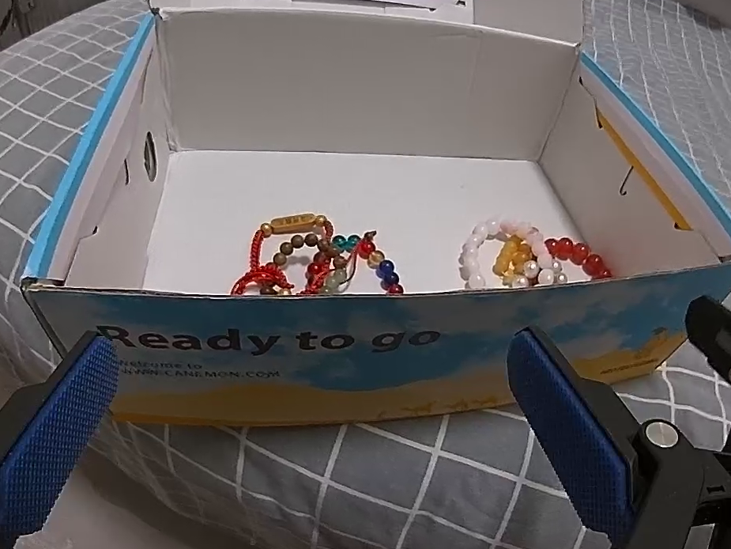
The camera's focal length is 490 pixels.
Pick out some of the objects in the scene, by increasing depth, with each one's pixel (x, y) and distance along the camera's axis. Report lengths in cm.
multicolored beaded bracelet: [335, 263]; 28.4 cm
white beaded bracelet: [548, 271]; 28.4 cm
red beaded bracelet: [563, 248]; 32.2 cm

